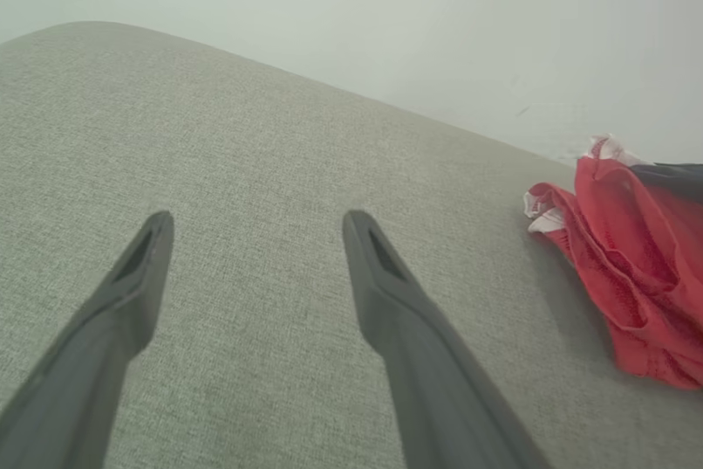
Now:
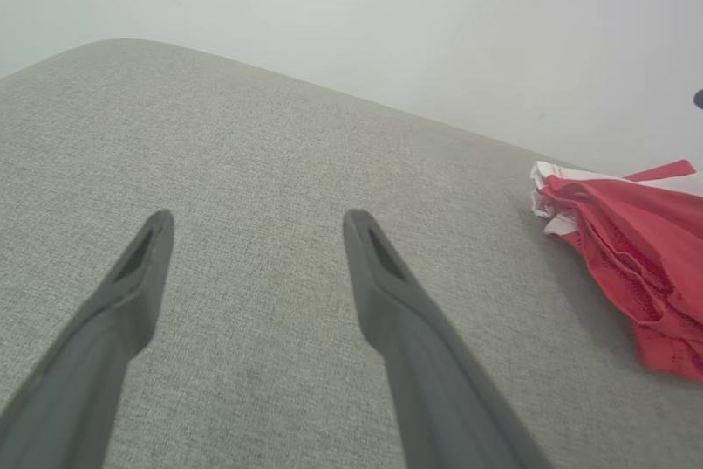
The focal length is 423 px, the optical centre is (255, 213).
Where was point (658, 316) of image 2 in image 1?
[642, 322]
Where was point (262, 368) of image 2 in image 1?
[222, 382]
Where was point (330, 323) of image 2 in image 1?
[297, 331]
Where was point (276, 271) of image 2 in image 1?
[241, 274]
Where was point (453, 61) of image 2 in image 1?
[436, 52]
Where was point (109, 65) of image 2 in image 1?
[74, 48]
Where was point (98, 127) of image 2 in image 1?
[57, 115]
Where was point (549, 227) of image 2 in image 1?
[534, 225]
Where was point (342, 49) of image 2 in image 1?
[323, 37]
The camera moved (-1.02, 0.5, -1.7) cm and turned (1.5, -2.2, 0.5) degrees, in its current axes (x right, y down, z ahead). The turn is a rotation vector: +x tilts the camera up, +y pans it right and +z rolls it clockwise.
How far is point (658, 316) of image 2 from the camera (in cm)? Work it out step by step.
In image 1: (642, 322)
Lens distortion: too large to triangulate
Estimated depth ~ 21.3 cm
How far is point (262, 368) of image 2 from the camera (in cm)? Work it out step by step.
In image 1: (222, 382)
Lens distortion: small
Without the rotation = (222, 382) rotated by (-1.5, 2.2, -0.5) degrees = (240, 395)
Parallax in y = 395 - 368 = 27 px
Pixels from centre = 395 - 213 = 182 px
Depth = (focal length * move down - pixels from centre * move ahead) / parallax = (423 * 0.5 - 182 * (-1.7)) / 27 = (211.5 - (-309.4)) / 27 = 520.9 / 27 = 19.3 cm
